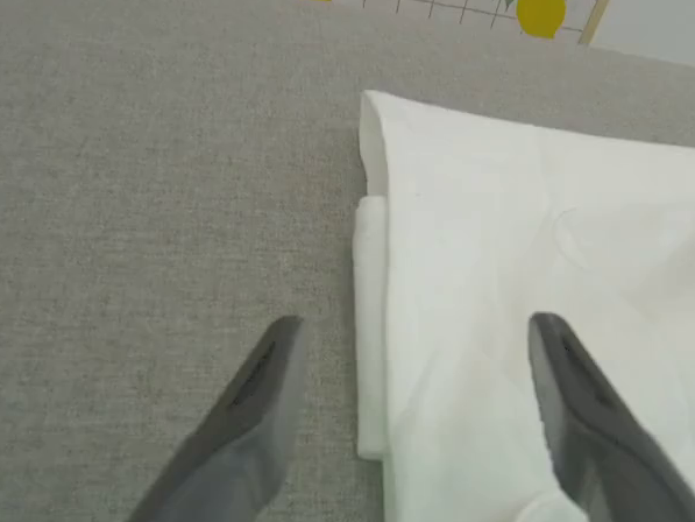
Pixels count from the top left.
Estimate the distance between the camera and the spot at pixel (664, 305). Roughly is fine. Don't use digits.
One hundred eighty-one millimetres.
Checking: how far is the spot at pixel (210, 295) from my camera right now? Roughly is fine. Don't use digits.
One hundred eighty-two millimetres.
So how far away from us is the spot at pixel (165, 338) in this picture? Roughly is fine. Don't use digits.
One hundred sixty-nine millimetres.
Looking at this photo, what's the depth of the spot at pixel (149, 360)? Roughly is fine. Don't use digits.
One hundred sixty-four millimetres.
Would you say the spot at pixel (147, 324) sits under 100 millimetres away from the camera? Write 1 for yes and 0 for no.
0
